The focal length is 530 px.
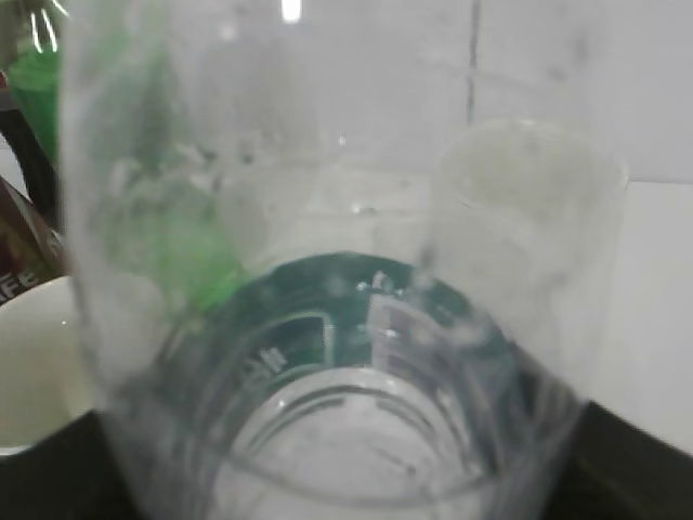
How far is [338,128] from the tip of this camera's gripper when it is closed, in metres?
0.249

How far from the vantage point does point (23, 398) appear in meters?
0.198

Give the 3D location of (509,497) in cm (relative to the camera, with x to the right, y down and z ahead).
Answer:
(2.5, 4.0, 8.3)

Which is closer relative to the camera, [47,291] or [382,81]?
[47,291]

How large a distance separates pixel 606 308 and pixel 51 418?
256mm

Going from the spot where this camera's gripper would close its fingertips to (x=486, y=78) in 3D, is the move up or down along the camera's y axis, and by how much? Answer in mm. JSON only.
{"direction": "up", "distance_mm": 126}

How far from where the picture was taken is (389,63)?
1.090 feet

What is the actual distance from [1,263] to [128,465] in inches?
8.41

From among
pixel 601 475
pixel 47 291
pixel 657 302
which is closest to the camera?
pixel 601 475

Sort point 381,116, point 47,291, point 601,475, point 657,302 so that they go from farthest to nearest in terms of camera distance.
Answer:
point 381,116
point 657,302
point 47,291
point 601,475

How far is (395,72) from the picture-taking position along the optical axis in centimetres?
33.4

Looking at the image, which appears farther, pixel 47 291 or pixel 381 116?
pixel 381 116

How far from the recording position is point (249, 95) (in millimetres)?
341

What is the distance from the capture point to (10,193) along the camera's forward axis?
0.246 m

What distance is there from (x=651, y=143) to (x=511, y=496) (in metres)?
0.315

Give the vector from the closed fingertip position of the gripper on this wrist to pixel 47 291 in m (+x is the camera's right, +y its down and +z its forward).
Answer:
(-0.115, -0.006, 0.085)

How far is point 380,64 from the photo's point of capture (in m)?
0.333

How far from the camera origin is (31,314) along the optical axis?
204mm

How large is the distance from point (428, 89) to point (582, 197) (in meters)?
0.116

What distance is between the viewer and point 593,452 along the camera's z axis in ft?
0.220

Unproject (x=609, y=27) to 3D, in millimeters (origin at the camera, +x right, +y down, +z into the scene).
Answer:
(144, -118, 296)

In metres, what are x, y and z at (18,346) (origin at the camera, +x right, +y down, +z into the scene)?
(-0.123, 0.039, 0.200)

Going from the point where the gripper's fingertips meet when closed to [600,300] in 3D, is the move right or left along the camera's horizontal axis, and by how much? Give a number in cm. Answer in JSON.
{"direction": "right", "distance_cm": 13.1}

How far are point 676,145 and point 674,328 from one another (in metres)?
0.130

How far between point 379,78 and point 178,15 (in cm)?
13.0

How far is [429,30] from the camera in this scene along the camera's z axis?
1.047ft
